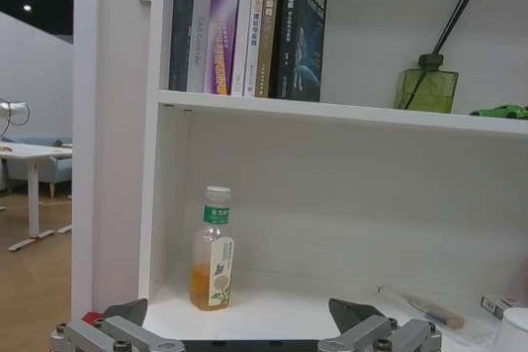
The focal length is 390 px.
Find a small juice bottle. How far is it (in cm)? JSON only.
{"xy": [212, 260], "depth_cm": 62.7}
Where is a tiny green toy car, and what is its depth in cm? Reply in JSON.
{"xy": [512, 112], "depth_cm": 55.7}
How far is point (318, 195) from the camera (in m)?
0.811
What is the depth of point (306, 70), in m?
0.657
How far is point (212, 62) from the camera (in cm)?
62.2
